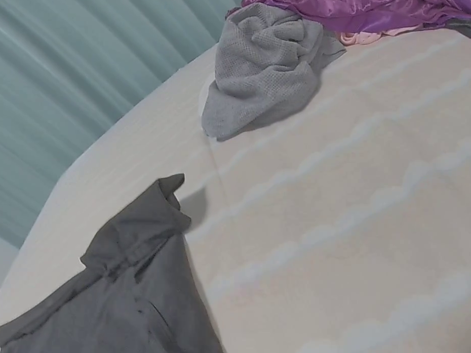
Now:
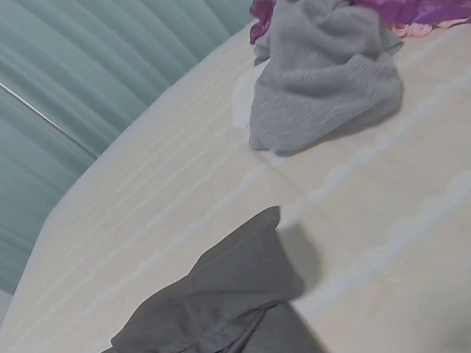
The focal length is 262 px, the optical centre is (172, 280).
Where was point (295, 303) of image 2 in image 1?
[185, 235]
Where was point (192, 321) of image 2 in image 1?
[122, 241]
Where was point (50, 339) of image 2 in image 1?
[46, 272]
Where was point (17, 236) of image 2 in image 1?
[30, 194]
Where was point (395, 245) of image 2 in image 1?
[249, 201]
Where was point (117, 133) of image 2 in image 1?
[129, 107]
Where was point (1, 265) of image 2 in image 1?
[12, 220]
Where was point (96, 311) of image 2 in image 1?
[80, 248]
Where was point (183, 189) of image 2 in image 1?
[155, 161]
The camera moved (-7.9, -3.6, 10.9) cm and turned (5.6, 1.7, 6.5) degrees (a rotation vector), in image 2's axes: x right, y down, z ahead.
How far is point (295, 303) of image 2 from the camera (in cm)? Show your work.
Same point in image 1: (185, 235)
Lens distortion: too large to triangulate
Depth ≈ 16.3 cm
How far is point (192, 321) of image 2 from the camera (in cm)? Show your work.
Same point in image 1: (122, 241)
Lens distortion: small
With the camera's turn undone = (122, 241) rotated by (-5.6, -1.7, -6.5) degrees = (112, 273)
Disparity in x = 112 − 192 = -80 px
Pixels from centre = 112 − 172 = -60 px
Depth = (focal length × move right − pixels from centre × move ahead) / disparity = (262 × (-7.9) − (-60) × 10.9) / (-80) = (-2069.8 − (-654)) / (-80) = -1415.8 / (-80) = 17.7 cm
